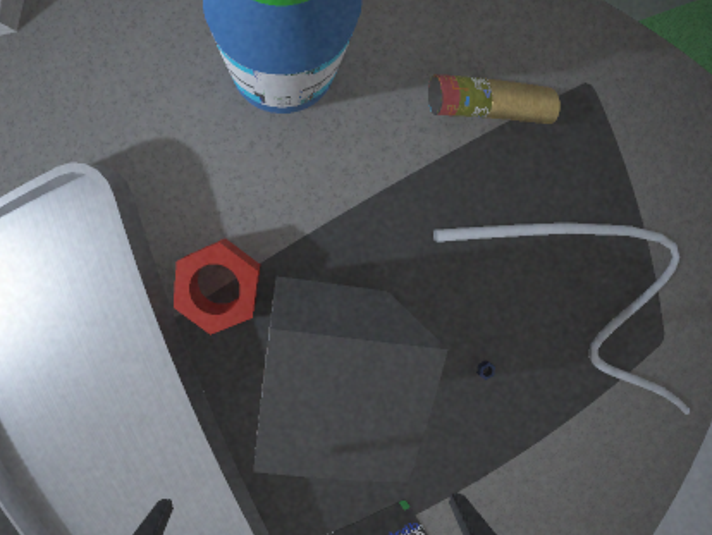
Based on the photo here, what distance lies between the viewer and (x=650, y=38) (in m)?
0.221

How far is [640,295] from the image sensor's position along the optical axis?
9.84 inches

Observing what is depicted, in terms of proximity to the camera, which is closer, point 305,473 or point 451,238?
point 305,473

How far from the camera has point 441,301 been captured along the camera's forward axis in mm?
223

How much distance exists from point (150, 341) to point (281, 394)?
0.110 metres

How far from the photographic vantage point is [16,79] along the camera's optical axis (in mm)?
161

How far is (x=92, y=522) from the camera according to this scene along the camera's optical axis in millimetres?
208

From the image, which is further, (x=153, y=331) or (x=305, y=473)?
(x=153, y=331)

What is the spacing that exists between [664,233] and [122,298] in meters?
0.356

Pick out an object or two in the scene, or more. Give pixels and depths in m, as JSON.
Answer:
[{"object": "bottle", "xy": [282, 4], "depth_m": 0.094}, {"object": "battery", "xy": [492, 98], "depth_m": 0.189}, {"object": "tray", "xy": [79, 386], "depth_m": 0.193}, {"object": "nut", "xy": [205, 307], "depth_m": 0.190}, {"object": "block", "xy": [344, 384], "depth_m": 0.130}]

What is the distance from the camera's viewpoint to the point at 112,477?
20.6 cm

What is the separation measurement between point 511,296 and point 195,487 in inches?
8.85

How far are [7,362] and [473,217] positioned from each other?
28.9cm

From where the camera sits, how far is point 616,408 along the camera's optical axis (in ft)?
0.870

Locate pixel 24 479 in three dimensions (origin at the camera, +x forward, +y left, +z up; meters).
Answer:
(0.194, 0.231, -0.145)

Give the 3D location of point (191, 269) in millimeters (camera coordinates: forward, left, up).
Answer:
(178, 75, 0)

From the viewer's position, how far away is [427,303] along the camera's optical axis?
0.729 feet
